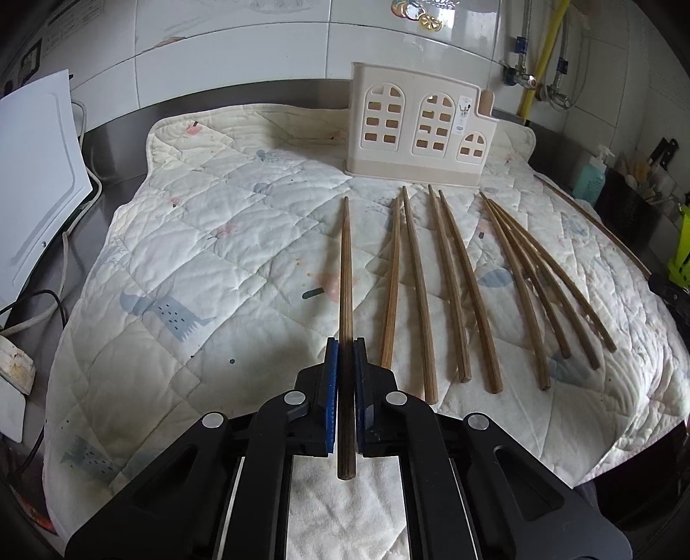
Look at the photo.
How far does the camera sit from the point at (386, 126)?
26.5 centimetres

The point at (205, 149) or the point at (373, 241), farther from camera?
The point at (205, 149)

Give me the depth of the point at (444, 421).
6.8 centimetres

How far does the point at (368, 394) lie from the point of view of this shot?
7.4 centimetres

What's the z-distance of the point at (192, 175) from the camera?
30.0 centimetres

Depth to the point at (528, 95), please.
38.5 centimetres

